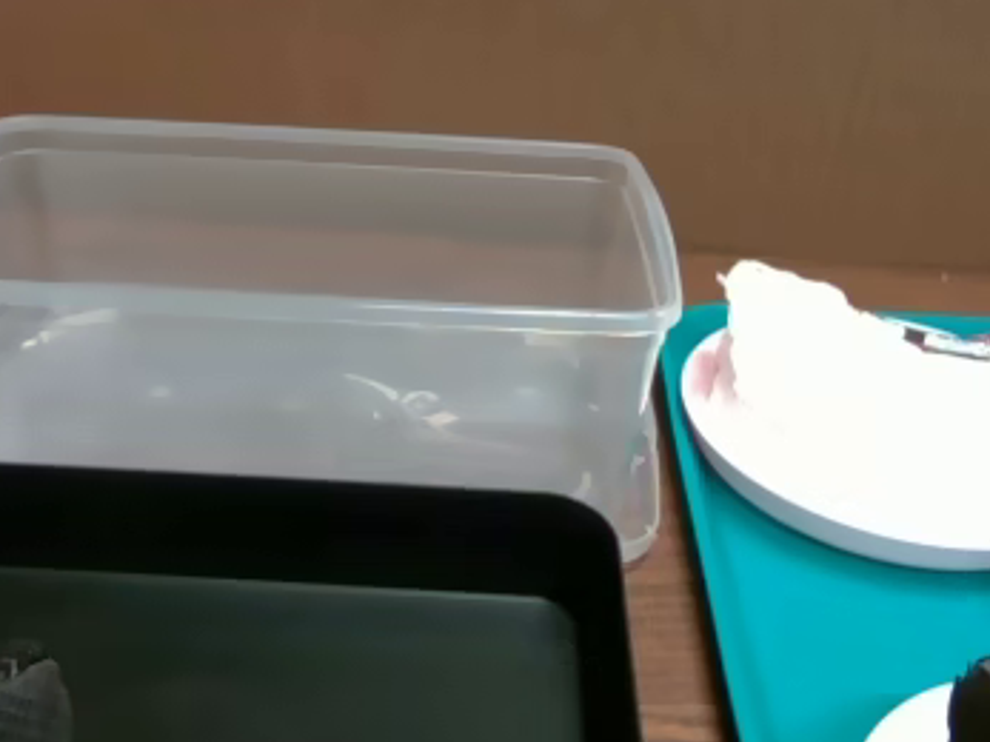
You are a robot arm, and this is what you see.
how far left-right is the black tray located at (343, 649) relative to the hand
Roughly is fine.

6cm to the left

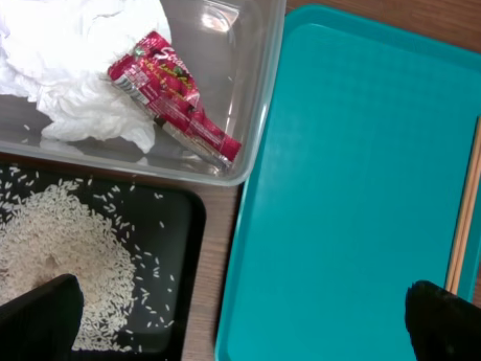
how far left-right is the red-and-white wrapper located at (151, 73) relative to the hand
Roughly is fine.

8cm to the left

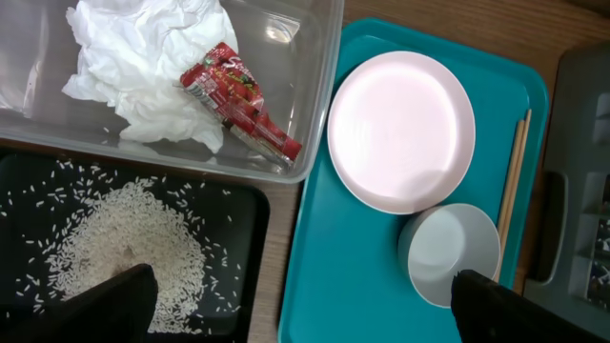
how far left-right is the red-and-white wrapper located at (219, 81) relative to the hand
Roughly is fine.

8cm to the left

